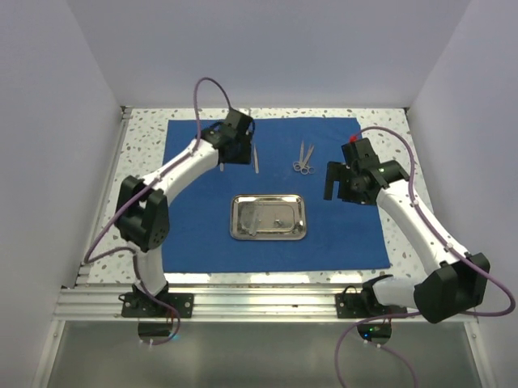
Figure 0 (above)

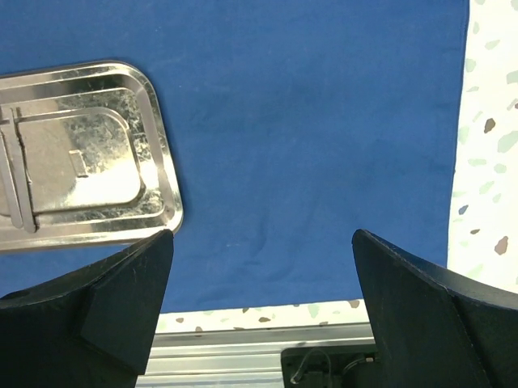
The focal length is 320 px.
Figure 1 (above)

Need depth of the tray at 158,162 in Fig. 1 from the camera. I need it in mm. 288 mm
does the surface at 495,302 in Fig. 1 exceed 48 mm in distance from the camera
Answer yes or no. yes
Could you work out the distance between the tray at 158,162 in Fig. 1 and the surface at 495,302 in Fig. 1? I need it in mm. 272 mm
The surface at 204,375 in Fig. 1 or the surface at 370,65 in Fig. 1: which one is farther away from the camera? the surface at 204,375 in Fig. 1
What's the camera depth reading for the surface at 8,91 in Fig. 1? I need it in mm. 271 mm
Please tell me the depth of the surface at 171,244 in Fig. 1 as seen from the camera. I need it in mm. 147 mm
